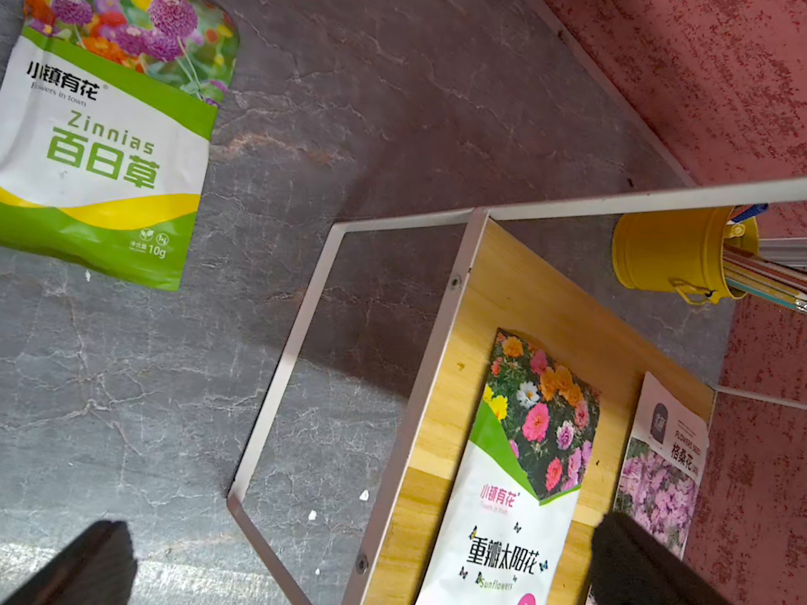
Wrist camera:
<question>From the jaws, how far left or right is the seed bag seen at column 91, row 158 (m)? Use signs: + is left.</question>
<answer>0.157</answer>
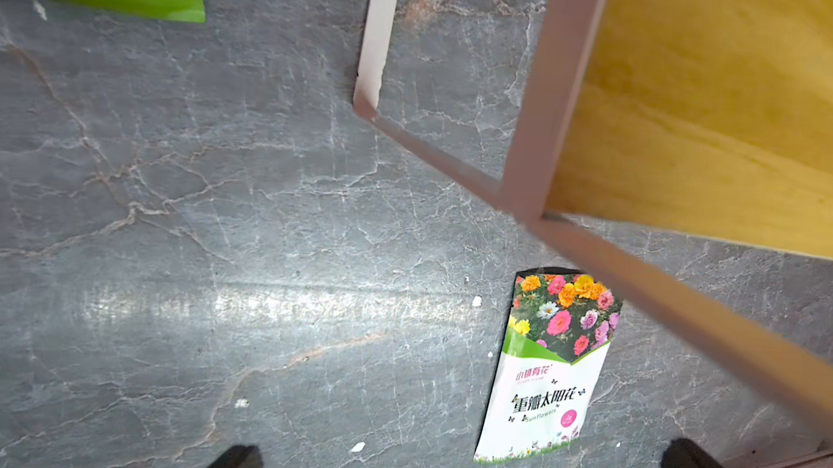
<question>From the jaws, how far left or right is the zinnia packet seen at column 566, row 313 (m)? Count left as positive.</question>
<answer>-0.076</answer>
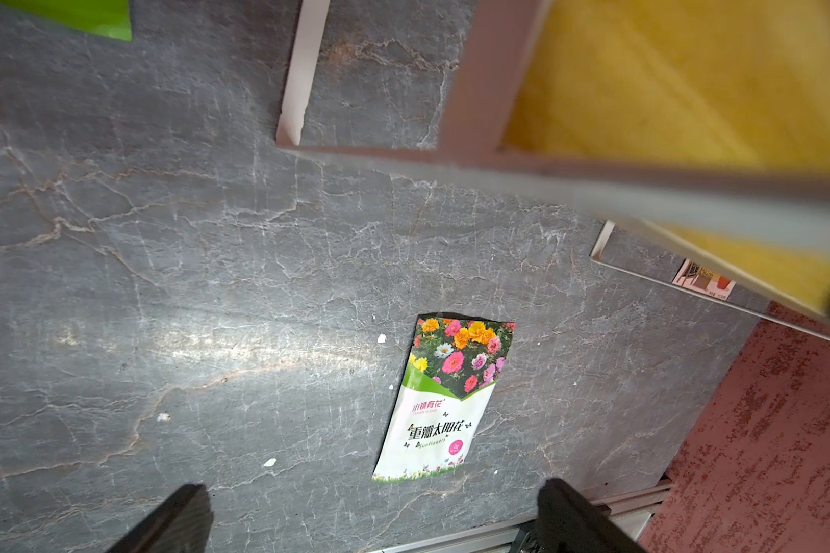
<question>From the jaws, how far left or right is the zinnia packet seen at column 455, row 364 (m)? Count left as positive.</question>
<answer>-0.068</answer>
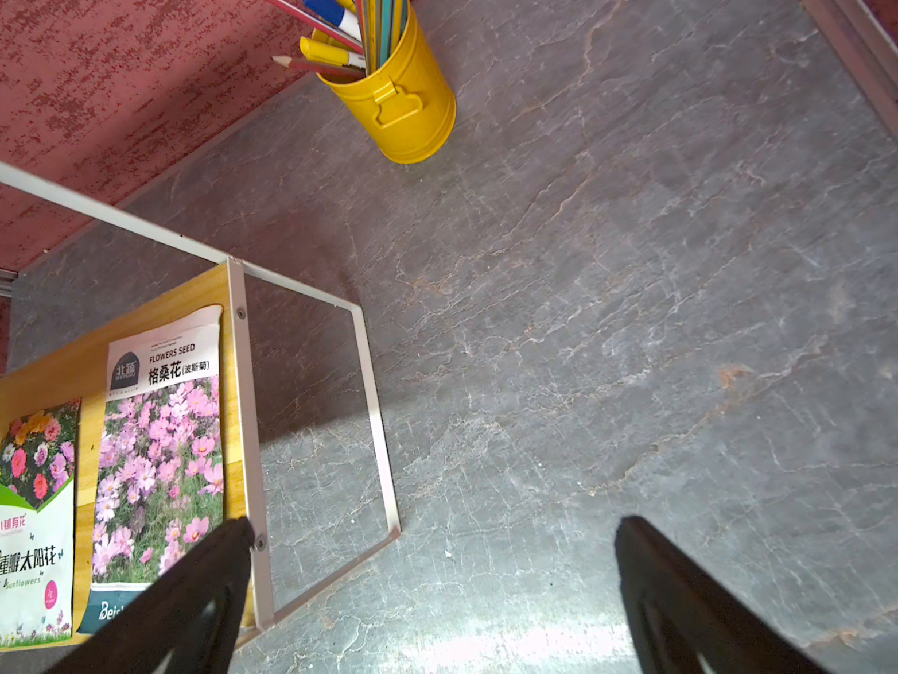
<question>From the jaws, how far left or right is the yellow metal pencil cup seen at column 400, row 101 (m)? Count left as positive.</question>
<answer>0.025</answer>
